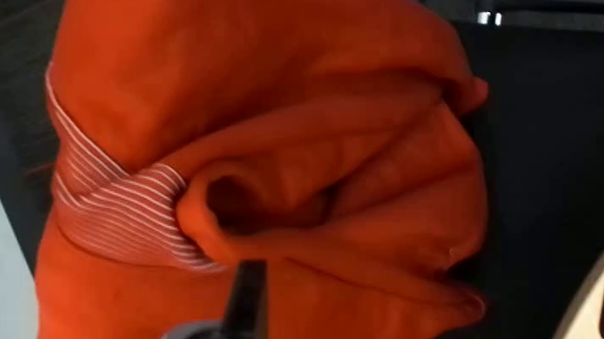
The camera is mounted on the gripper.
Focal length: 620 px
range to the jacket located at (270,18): 34.6 centimeters
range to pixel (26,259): 135.3 centimeters
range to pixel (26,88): 140.0 centimeters
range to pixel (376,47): 42.8 centimeters
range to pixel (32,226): 140.3 centimeters
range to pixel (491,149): 73.0 centimeters
